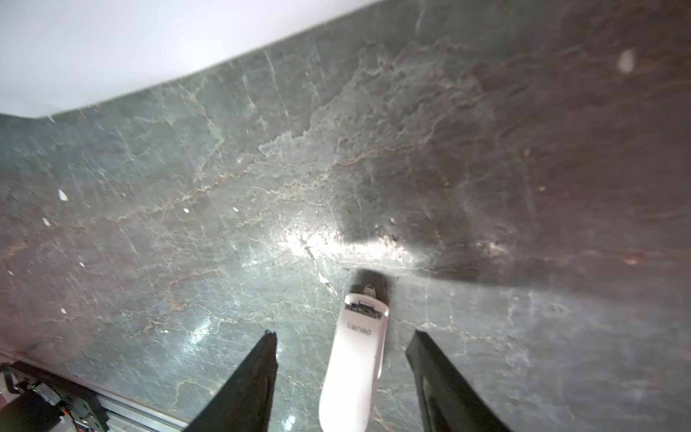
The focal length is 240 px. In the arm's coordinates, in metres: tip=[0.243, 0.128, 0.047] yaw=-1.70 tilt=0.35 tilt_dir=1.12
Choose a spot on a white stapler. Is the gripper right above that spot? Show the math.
White stapler: pixel (355, 369)
Going straight down, the gripper lands at: (362, 298)
Error right in the picture: about 0.002 m
Error up in the picture: about -0.023 m
Picture right, in the arm's axes = (cos(yaw), sin(yaw)) = (cos(-1.70), sin(-1.70)) = (-0.129, -0.992)
Picture up, in the arm's axes = (-sin(yaw), cos(yaw)) = (0.992, -0.129)
Move = error right * picture right + error up * picture up = 0.002 * (-0.129, -0.992) + (-0.023) * (0.992, -0.129) = (-0.023, 0.001) m
Goal = tip + move = (0.243, 0.128) + (-0.023, 0.001) = (0.220, 0.129) m
Distance to move = sqrt((-0.023)^2 + 0.001^2) = 0.023 m
Lined up (within 0.02 m)? 0.023 >= 0.02, so no
